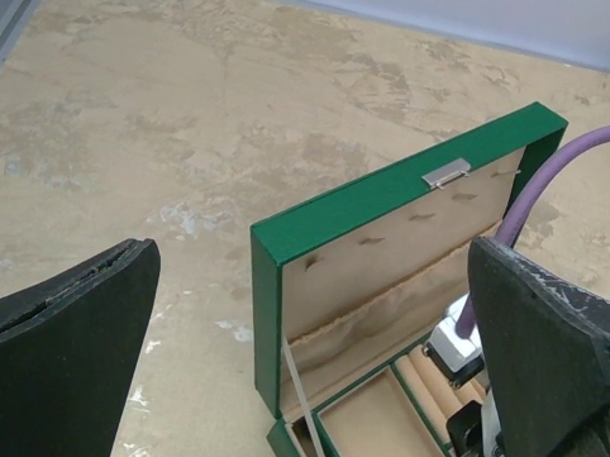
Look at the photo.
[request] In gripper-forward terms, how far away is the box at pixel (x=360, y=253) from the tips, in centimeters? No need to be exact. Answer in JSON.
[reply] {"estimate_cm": 10}
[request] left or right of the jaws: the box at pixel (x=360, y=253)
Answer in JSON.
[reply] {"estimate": "right"}
